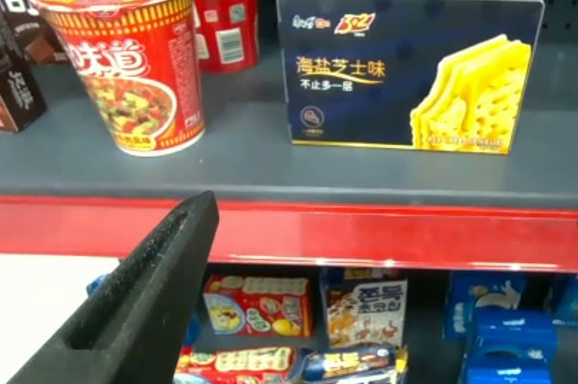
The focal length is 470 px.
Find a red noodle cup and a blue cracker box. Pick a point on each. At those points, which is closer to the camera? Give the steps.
Red noodle cup: at (120, 17), depth ~ 26.6 cm
Blue cracker box: at (407, 53), depth ~ 29.6 cm
Depths: 26.6 < 29.6
Answer: red noodle cup
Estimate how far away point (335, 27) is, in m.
0.29
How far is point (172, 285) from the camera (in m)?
0.10
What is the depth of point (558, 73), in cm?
45.6
